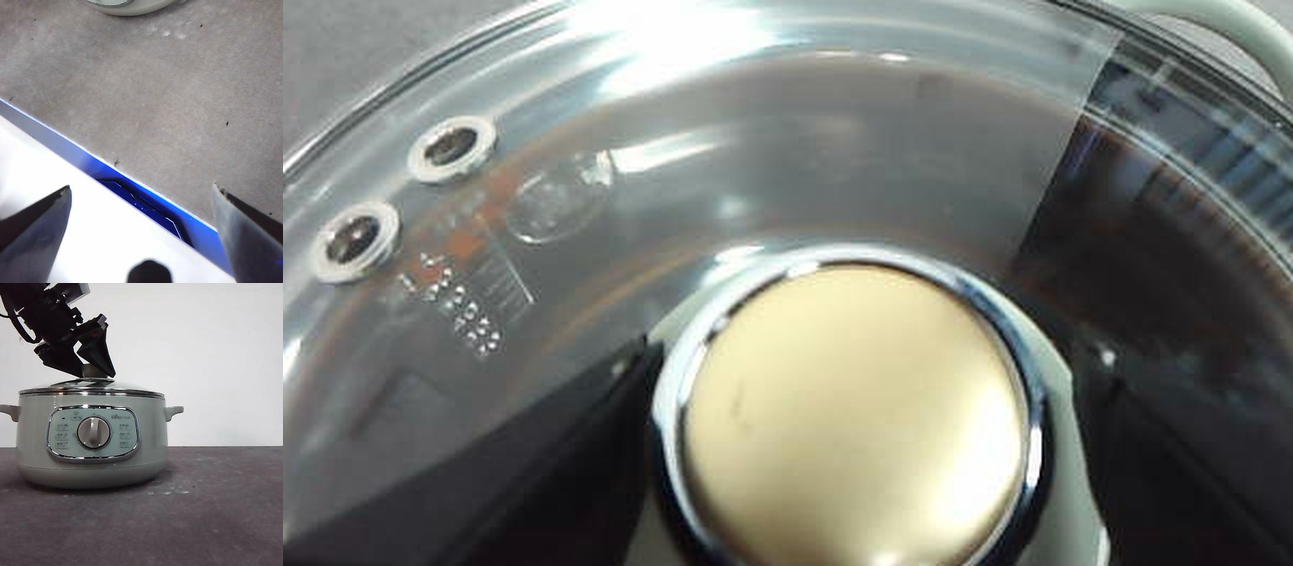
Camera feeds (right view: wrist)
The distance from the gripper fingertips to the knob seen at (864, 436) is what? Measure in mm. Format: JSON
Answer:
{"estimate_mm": 19}
